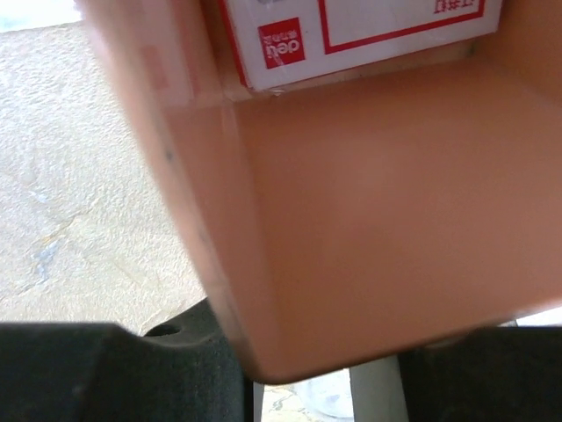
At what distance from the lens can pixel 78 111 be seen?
11.2 centimetres

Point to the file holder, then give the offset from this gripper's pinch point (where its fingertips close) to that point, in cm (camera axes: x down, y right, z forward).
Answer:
(423, 176), offset (-2.5, 2.0, -7.1)

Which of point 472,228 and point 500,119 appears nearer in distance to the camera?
point 472,228

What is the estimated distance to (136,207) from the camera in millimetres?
137

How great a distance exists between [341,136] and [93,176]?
3.22 inches

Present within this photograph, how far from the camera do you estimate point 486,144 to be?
8.1cm

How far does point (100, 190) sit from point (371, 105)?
9.1 centimetres

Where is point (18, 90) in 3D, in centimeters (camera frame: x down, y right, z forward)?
(-3.2, -6.9, 10.6)

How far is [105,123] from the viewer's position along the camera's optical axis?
0.116m

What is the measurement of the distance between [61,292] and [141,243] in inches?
1.60

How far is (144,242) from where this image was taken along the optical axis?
14.7cm

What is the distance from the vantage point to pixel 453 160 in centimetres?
8.0

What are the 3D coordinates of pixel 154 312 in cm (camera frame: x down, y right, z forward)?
(4.5, -5.6, 17.4)

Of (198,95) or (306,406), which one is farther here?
(306,406)

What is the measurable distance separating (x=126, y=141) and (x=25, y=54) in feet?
0.104

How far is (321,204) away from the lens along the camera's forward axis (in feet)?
0.255

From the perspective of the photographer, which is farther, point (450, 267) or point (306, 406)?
point (306, 406)

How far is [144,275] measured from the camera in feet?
0.520
